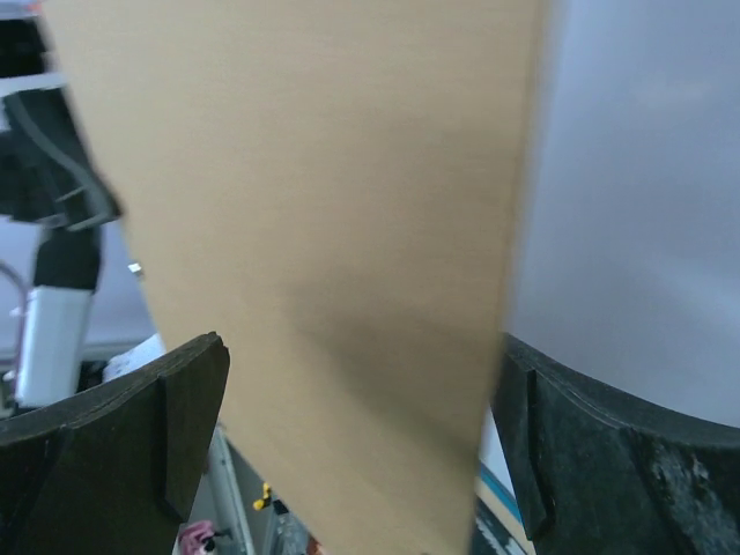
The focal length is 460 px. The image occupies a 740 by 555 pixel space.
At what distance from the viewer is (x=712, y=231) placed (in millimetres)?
235

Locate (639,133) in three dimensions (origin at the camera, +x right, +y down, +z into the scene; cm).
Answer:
(15.9, -8.7, 26.8)

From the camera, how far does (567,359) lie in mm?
314

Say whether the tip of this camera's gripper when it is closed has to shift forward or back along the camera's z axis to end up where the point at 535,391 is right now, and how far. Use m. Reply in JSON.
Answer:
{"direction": "back", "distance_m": 0.048}

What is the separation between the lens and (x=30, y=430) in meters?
0.070

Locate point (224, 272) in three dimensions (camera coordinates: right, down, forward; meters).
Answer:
(-0.067, -0.003, 0.204)

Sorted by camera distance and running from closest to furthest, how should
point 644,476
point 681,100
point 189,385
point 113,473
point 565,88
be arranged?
1. point 644,476
2. point 113,473
3. point 189,385
4. point 681,100
5. point 565,88

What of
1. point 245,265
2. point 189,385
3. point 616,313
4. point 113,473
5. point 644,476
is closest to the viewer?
point 644,476

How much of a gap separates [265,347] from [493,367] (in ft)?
0.406

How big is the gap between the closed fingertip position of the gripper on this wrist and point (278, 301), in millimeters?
41

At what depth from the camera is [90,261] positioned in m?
0.443

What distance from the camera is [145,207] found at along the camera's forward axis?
0.840 ft

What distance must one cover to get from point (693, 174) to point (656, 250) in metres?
0.045

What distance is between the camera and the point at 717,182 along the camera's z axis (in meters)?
0.233

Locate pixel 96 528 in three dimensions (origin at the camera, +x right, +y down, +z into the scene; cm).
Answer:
(-4.7, 4.3, 7.7)

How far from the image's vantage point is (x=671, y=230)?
0.830 feet

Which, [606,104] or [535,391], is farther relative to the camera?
[606,104]

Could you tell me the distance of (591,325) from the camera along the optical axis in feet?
0.975

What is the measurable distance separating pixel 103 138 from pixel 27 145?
10.0 centimetres

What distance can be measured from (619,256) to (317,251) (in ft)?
0.724

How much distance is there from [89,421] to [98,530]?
0.75 inches

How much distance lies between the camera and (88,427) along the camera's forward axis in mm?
75

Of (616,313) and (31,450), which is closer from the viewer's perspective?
(31,450)

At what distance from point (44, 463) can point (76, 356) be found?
1.755ft

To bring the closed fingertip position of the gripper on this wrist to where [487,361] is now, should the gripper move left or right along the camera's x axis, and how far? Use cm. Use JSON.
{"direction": "right", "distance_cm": 3.3}

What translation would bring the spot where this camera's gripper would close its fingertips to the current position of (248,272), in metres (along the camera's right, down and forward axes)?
(-0.045, -0.023, 0.035)
